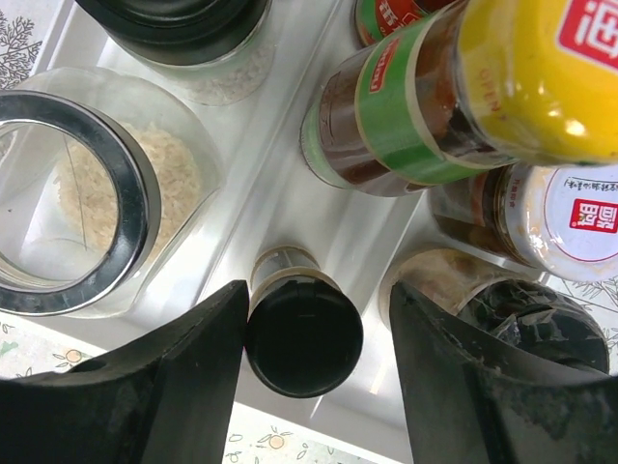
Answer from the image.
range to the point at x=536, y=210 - 15 cm.
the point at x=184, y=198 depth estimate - 23 cm.
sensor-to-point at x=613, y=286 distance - 27 cm.
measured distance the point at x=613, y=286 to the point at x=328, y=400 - 20 cm.
